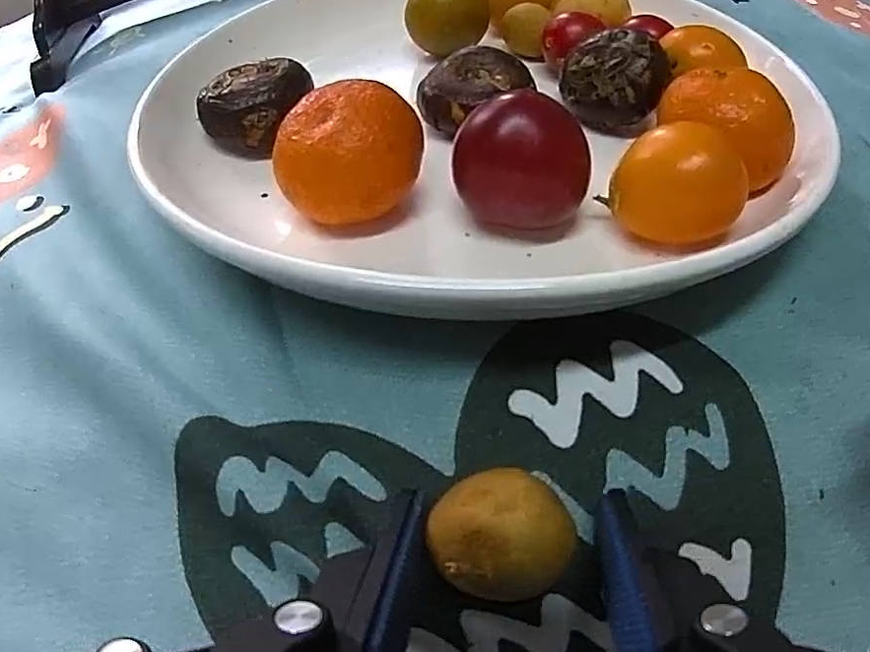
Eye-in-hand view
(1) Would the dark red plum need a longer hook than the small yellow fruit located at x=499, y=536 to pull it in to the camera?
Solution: Yes
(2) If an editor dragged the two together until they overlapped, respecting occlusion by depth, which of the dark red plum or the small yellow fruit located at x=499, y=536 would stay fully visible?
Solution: The small yellow fruit
